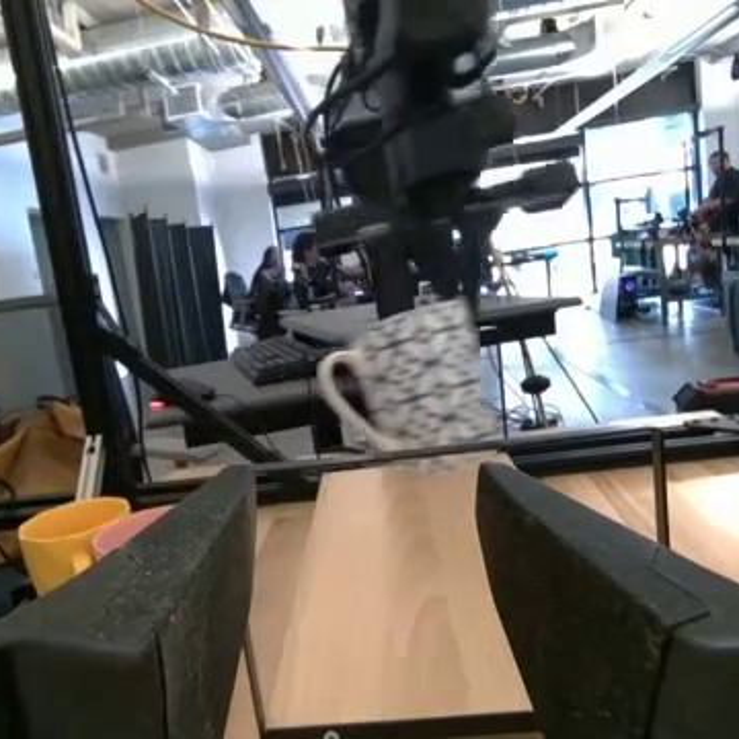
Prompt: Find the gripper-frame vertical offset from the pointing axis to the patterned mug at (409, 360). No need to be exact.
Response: Go 0.09 metres down.

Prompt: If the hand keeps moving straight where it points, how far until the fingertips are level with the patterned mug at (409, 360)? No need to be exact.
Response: 0.32 metres from the fingertips.

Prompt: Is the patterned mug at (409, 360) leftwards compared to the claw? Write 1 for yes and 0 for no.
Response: 0

